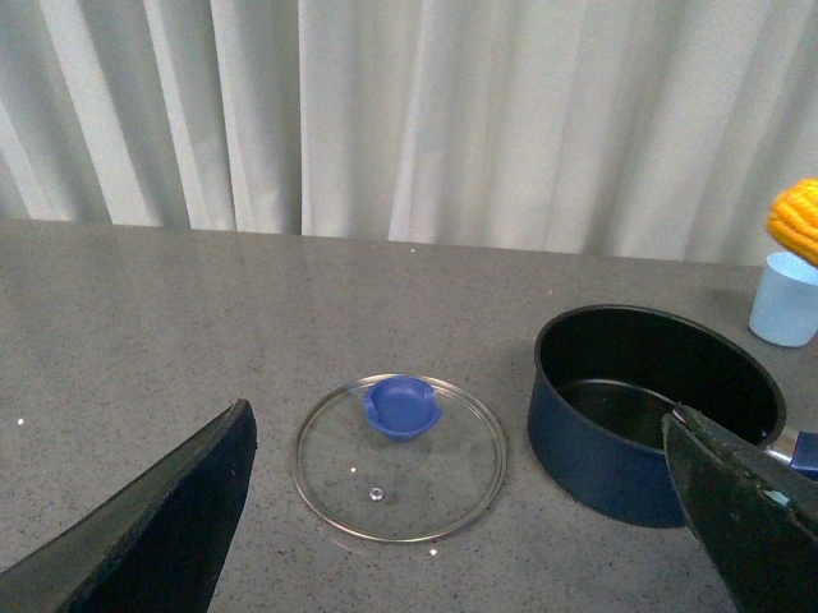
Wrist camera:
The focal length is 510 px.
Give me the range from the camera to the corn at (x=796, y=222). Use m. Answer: Roughly 0.337 meters from the viewpoint.
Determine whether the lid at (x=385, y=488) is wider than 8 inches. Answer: no
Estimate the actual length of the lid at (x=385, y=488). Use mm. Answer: Around 166 millimeters long.
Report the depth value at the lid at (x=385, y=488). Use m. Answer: 0.378 meters or so.
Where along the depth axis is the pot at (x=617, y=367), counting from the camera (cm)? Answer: Around 46.9 centimeters.
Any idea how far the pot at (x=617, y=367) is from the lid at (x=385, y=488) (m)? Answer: Estimated: 0.243 meters.
